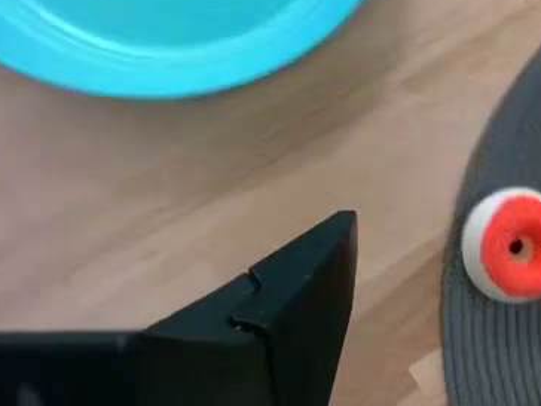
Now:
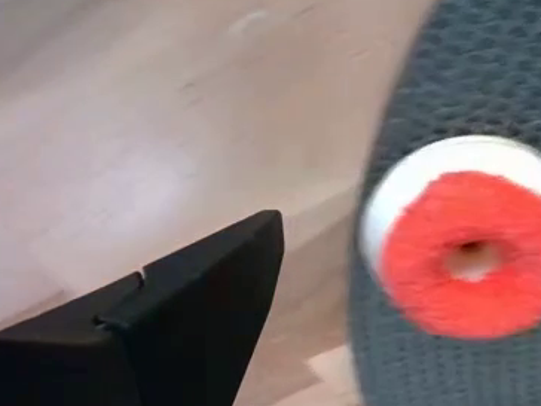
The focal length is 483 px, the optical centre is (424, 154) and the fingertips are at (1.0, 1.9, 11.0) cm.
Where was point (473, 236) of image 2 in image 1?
[521, 232]
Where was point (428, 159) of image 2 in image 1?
[494, 197]
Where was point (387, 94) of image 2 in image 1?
[461, 179]
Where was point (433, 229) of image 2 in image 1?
[504, 228]
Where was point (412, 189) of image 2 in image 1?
[492, 209]
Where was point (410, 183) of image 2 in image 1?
[490, 207]
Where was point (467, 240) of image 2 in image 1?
[520, 231]
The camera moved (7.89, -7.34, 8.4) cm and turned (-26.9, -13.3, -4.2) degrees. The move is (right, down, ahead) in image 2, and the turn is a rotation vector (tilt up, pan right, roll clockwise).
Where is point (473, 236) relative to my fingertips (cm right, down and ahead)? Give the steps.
Same point in image 1: (521, 232)
Lens distortion: small
Corrected for the turn = (521, 232) rotated by (26.9, 13.3, 4.2) degrees = (655, 8)
Shift in y = 8 - 236 = -228 px
Pixels from centre = 8 - 154 = -146 px
Depth = (focal length * move down - pixels from centre * move ahead) / shift = (483 * (-7.34) - (-146) * 8.4) / (-228) = (-3545.22 - (-1226.4)) / (-228) = -2318.82 / (-228) = 10.2 cm
Right of the camera = (x - centre x) * depth / focal length = (473 - 424) * 10.2 / 483 = 1.0 cm
Down from the camera = (y - centre y) * depth / focal length = (236 - 154) * 10.2 / 483 = 1.7 cm
From the fingertips = (right, down, depth) - fingertips = (1.0, 1.7, 10.2) - (1.0, 1.9, 11.0) = (0.0, -0.2, -0.8) cm
Between the fingers? yes
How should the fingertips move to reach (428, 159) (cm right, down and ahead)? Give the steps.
Same point in image 1: (494, 197)
Lens distortion: small
Corrected for the turn = (494, 197) rotated by (26.9, 13.3, 4.2) degrees = (632, -35)
Shift in x = 632 - 428 = 204 px
Pixels from centre = 632 - 424 = 208 px
Depth = (focal length * move right - pixels from centre * move ahead) / shift = (483 * 7.89 - 208 * 8.4) / 204 = (3810.87 - 1747.2) / 204 = 2063.67 / 204 = 10.1 cm
Right of the camera = (x - centre x) * depth / focal length = (428 - 424) * 10.1 / 483 = 0.1 cm
Down from the camera = (y - centre y) * depth / focal length = (159 - 154) * 10.1 / 483 = 0.1 cm
From the fingertips = (right, down, depth) - fingertips = (0.1, 0.1, 10.1) - (1.0, 1.9, 11.0) = (-0.9, -1.8, -0.9) cm
Between the fingers? no
